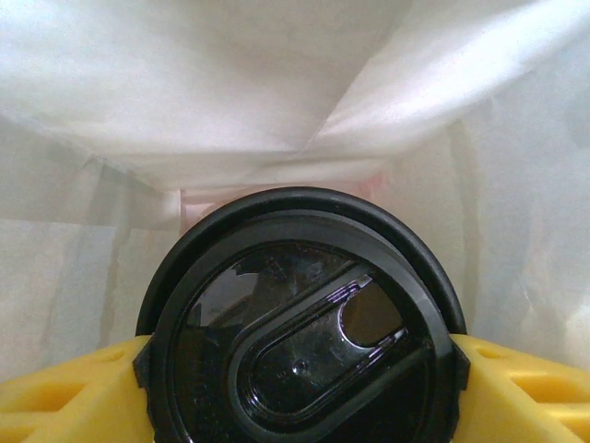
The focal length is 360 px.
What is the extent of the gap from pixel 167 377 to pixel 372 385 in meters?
0.05

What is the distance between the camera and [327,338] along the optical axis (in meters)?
0.09

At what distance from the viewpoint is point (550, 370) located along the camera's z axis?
0.230 feet

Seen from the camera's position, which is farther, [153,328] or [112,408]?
[153,328]

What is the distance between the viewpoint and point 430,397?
8.1 centimetres

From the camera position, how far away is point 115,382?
69 mm

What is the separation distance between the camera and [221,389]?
8.3cm

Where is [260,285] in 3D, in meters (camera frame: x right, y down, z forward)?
(-0.008, 0.015, 0.086)

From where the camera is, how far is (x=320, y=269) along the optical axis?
86mm

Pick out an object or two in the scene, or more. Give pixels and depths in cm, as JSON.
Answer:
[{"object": "takeout coffee", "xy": [304, 323], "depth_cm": 8.5}]

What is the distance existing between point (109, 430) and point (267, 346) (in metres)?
0.04

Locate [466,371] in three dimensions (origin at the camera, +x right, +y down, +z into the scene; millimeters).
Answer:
(36, 32, 76)

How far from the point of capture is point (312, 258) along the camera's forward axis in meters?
0.09

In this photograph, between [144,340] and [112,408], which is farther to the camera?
[144,340]

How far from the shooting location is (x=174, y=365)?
0.08 meters

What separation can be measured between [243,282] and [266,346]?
0.02 meters

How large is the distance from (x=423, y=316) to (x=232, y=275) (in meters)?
0.04
